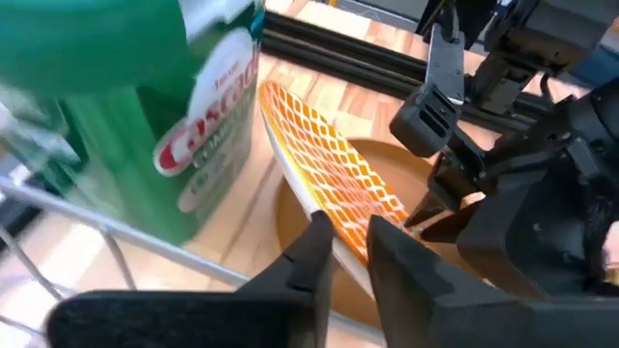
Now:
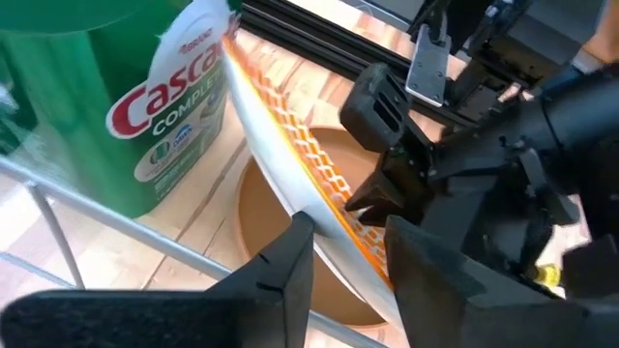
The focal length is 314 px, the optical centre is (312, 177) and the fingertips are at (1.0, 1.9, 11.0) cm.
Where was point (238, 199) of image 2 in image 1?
[275, 222]
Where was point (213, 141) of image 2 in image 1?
[243, 164]
